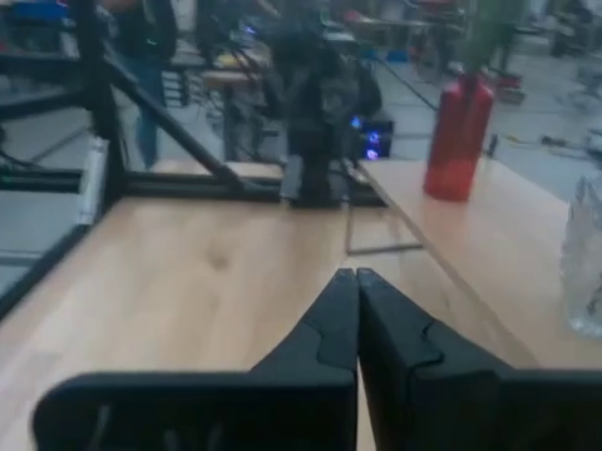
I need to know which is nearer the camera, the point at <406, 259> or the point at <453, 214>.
The point at <453, 214> is closer to the camera.

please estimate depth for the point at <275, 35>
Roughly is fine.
Looks like 51 cm.

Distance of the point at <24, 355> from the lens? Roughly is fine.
42 cm or so.

